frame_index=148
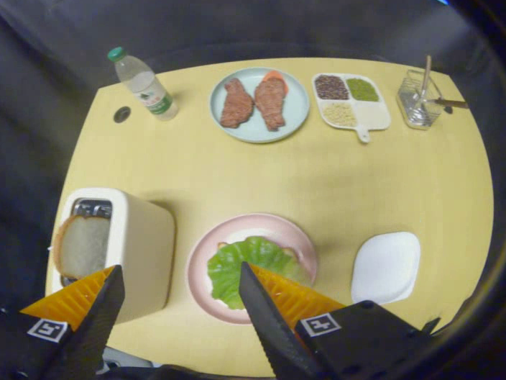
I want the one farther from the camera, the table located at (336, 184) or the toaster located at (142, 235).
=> Seen from the camera, of the table located at (336, 184) and the toaster located at (142, 235) the further one is the table.
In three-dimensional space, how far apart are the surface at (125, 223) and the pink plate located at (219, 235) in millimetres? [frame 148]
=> The real-world distance between the surface at (125, 223) and the pink plate located at (219, 235) is approximately 167 millimeters.
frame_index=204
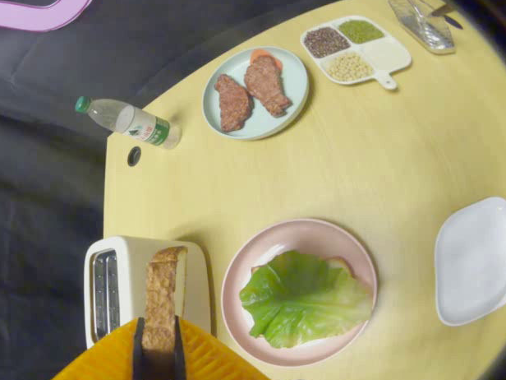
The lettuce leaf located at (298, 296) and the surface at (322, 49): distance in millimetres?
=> The real-world distance between the lettuce leaf located at (298, 296) and the surface at (322, 49) is approximately 430 millimeters.
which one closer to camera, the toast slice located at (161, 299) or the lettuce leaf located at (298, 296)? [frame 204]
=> Of the toast slice located at (161, 299) and the lettuce leaf located at (298, 296), the shallower in depth is the toast slice.
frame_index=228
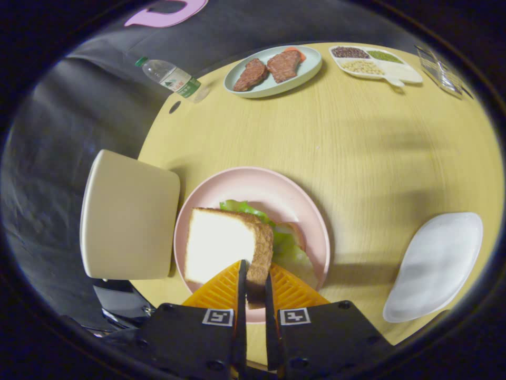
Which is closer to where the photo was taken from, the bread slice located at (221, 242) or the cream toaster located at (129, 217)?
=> Of the bread slice located at (221, 242) and the cream toaster located at (129, 217), the lower depth value goes to the bread slice.
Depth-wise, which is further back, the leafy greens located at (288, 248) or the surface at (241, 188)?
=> Of the leafy greens located at (288, 248) and the surface at (241, 188), the camera is farther from the surface at (241, 188).
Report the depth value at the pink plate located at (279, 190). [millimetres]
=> Measured from the camera, the pink plate located at (279, 190) is 183 millimeters away.
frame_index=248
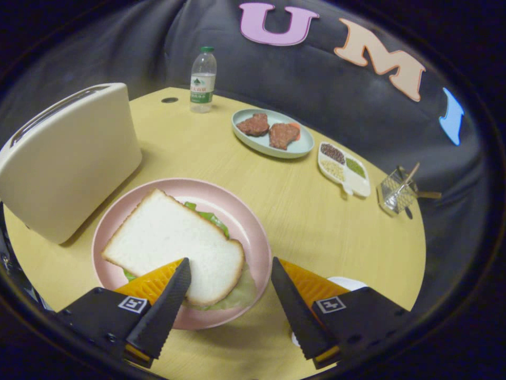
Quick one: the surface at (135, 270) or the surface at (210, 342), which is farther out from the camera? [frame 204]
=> As for the surface at (210, 342) and the surface at (135, 270), the farther away is the surface at (135, 270).
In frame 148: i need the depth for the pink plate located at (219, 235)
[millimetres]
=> The distance from the camera to the pink plate located at (219, 235) is 383 millimeters.
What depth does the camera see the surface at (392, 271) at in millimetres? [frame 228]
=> Along the camera's viewing axis, the surface at (392, 271) is 113 millimeters out.
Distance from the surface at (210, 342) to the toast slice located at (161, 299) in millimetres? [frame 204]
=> Measured point to point, the toast slice located at (161, 299) and the surface at (210, 342) are 35 millimeters apart.
